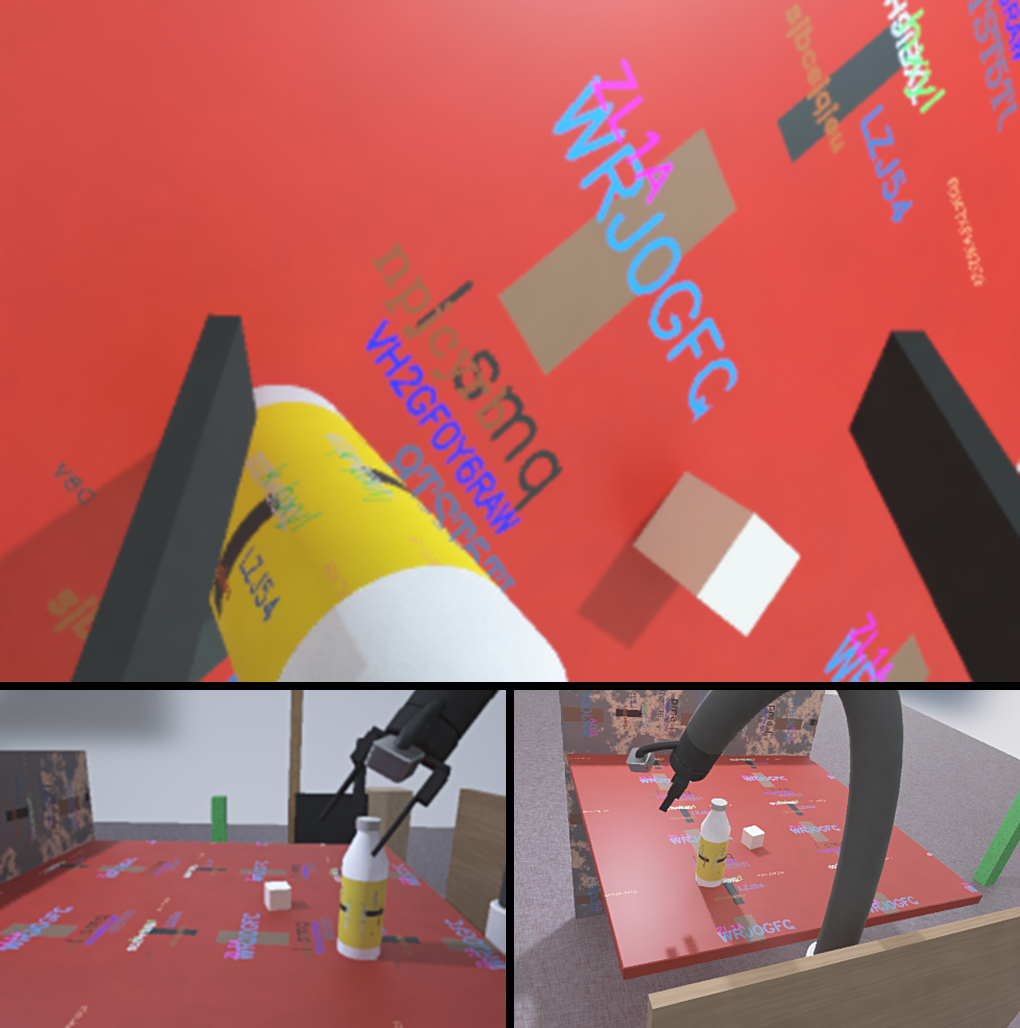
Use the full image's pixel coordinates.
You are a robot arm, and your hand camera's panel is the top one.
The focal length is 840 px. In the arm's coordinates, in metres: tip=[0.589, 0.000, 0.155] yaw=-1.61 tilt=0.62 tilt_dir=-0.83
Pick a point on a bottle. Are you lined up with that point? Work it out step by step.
Bottle: at (395, 680)
Going straight down, the gripper lands at: (217, 174)
Error right in the image ≈ 0.001 m
Error up in the image ≈ -0.073 m
Image right, in the arm's axes = (cos(yaw), sin(yaw)) = (cos(-1.61), sin(-1.61)) = (-0.039, -0.999)
Image up, in the arm's axes = (-sin(yaw), cos(yaw)) = (0.999, -0.039)
Move = error right × image right + error up × image up = 0.001 × (-0.039, -0.999) + (-0.073) × (0.999, -0.039) = (-0.073, 0.002) m
Goal = tip + move = (0.589, 0.000) + (-0.073, 0.002) = (0.516, 0.002) m
Distance to move = √((-0.073)² + 0.002²) = 0.073 m
Lined up (within 0.02 m)? 0.073 ≥ 0.02, so no
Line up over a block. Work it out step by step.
Block: at (717, 551)
Going straight down, the gripper lands at: (217, 174)
Error right in the image ≈ 0.179 m
Error up in the image ≈ -0.148 m
Image right, in the arm's axes = (cos(yaw), sin(yaw)) = (cos(-1.61), sin(-1.61)) = (-0.039, -0.999)
Image up, in the arm's axes = (-sin(yaw), cos(yaw)) = (0.999, -0.039)
Move = error right × image right + error up × image up = 0.179 × (-0.039, -0.999) + (-0.148) × (0.999, -0.039) = (-0.155, -0.173) m
Goal = tip + move = (0.589, 0.000) + (-0.155, -0.173) = (0.434, -0.173) m
Distance to move = √((-0.155)² + (-0.173)²) = 0.232 m
Lined up to begin with (within 0.02 m)? 0.232 ≥ 0.02, so no
